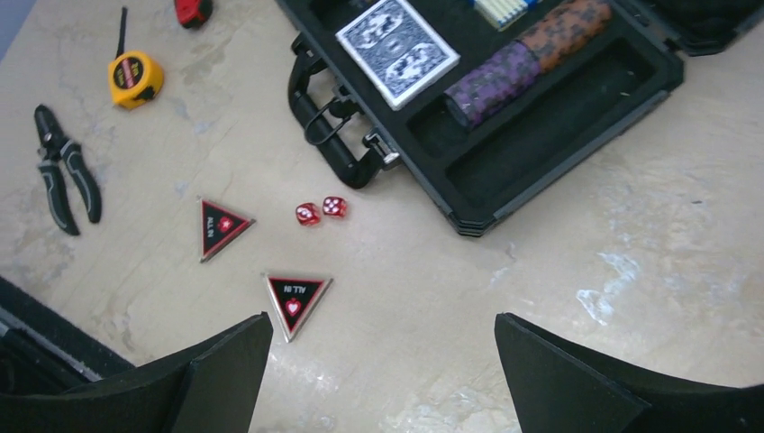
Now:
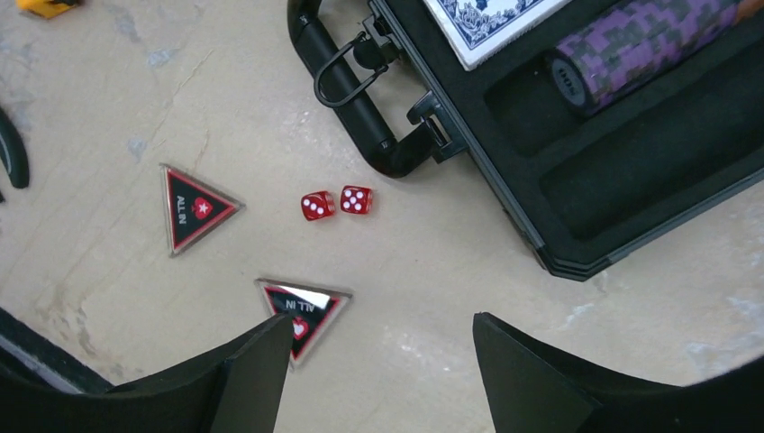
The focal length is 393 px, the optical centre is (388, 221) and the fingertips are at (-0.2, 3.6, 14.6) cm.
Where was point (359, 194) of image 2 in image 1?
[335, 201]
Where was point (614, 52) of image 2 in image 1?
[474, 90]
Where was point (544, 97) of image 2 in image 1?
[450, 126]
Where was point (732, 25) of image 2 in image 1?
[542, 73]
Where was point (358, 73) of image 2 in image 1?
[331, 123]
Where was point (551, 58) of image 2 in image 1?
[445, 99]
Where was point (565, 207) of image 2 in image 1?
[468, 192]
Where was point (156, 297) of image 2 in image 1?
[186, 296]
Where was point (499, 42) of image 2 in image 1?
[412, 92]
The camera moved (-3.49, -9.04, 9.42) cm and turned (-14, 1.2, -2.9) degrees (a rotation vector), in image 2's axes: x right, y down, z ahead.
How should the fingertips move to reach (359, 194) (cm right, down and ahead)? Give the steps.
In image 1: (335, 201)
Lens distortion: small
Without the rotation = (335, 201) rotated by (14, -1.2, 2.9) degrees = (328, 98)
Parallax in y = 98 - 194 = -96 px
Pixels from centre = 98 - 221 = -123 px
Depth = (focal length * move down - pixels from centre * move ahead) / parallax = (393 * (-9.04) - (-123) * 9.42) / (-96) = (-3552.72 - (-1158.66)) / (-96) = -2394.06 / (-96) = 24.9 cm
Right of the camera = (x - centre x) * depth / focal length = (359 - 388) * 24.9 / 393 = -1.8 cm
Down from the camera = (y - centre y) * depth / focal length = (194 - 221) * 24.9 / 393 = -1.7 cm
Offset = (right, down, depth) - fingertips = (-1.8, -1.7, 24.9) - (-0.2, 3.6, 14.6) = (-1.6, -5.3, 10.3) cm
Would the fingertips close on that exact spot? no
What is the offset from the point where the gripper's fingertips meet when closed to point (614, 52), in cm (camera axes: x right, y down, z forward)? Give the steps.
In image 1: (474, 90)
Lens distortion: small
Without the rotation = (474, 90) rotated by (14, -1.2, 2.9) degrees = (485, -23)
Parallax in x = 485 - 614 = -129 px
Pixels from centre = 485 - 388 = 97 px
Depth = (focal length * move right - pixels from centre * move ahead) / parallax = (393 * (-3.49) - 97 * 9.42) / (-129) = (-1371.57 - 913.74) / (-129) = -2285.31 / (-129) = 17.7 cm
Right of the camera: about 10.3 cm
Down from the camera: about -7.7 cm
Offset = (right, down, depth) - fingertips = (10.3, -7.7, 17.7) - (-0.2, 3.6, 14.6) = (10.5, -11.3, 3.1) cm
Would the fingertips close on that exact spot? no
